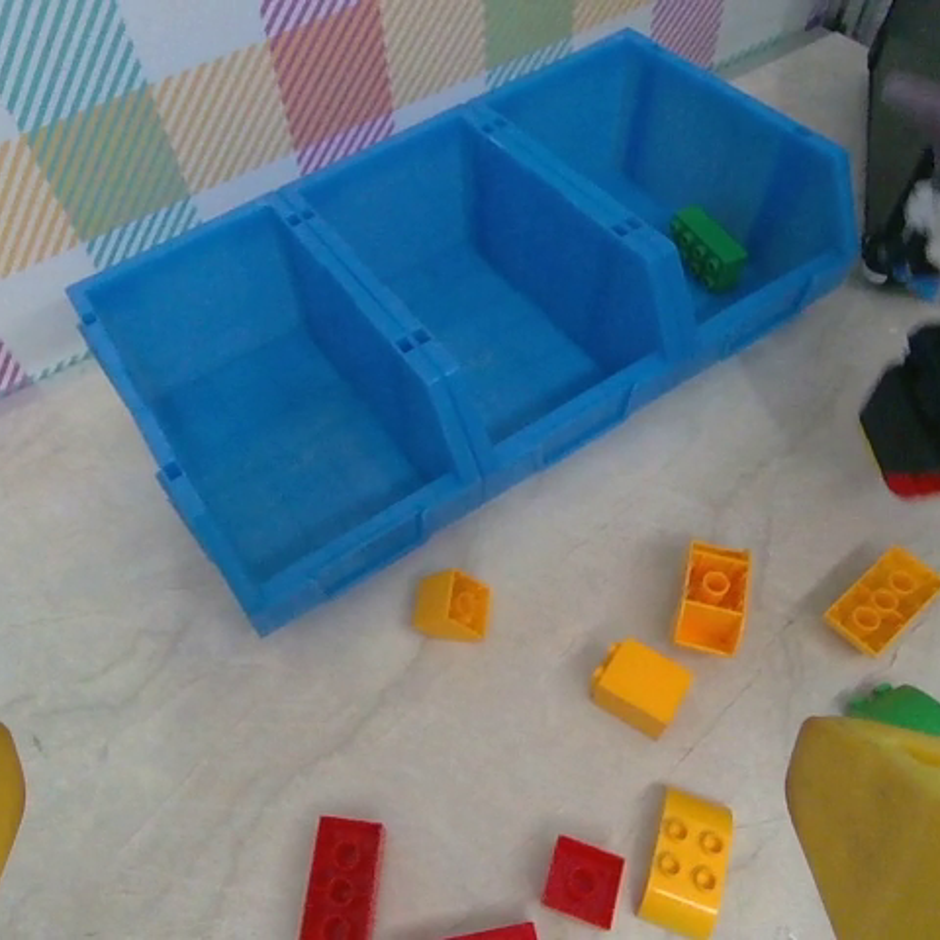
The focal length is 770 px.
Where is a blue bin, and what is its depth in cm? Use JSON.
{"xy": [296, 420], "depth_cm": 54.3}
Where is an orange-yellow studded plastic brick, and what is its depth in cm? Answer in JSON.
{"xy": [897, 588], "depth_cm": 41.9}
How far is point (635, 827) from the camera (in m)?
0.38
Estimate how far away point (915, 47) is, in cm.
54.4
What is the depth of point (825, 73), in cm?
71.3
